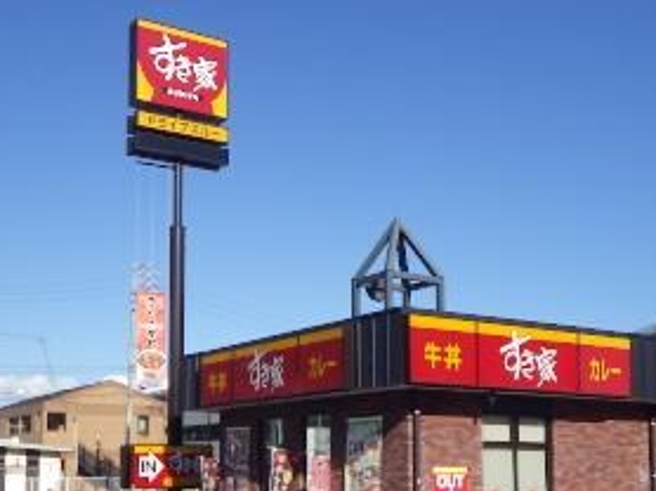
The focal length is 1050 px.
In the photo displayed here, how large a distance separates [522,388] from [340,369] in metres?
3.83

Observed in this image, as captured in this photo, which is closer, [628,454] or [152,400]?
[628,454]

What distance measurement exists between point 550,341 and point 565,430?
227cm

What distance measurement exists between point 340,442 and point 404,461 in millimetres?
2379

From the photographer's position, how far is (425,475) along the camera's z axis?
68.9ft

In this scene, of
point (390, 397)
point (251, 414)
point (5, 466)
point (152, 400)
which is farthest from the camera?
point (152, 400)

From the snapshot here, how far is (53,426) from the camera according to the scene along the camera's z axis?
230 ft

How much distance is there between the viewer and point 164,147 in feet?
104

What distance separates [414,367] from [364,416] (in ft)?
8.73

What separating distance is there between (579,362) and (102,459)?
53.5 m

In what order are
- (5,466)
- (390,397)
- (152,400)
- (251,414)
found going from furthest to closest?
(152,400)
(5,466)
(251,414)
(390,397)

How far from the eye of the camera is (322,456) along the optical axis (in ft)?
74.3

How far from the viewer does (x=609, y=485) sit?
24151 millimetres

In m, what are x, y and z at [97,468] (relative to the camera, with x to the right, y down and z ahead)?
(-15.78, 15.28, 70.35)

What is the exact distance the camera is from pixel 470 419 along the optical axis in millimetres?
22094

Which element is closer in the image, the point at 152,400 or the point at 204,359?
the point at 204,359

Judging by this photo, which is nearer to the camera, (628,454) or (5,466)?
(628,454)

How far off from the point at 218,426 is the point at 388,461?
27.4ft

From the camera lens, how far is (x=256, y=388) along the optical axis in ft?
82.6

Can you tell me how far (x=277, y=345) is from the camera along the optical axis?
24.6 metres

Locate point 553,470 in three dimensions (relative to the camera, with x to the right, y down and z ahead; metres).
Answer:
(5.00, 5.01, 23.21)

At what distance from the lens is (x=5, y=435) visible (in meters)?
77.6

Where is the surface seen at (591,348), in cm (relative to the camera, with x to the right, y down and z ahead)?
(582, 231, 2355)
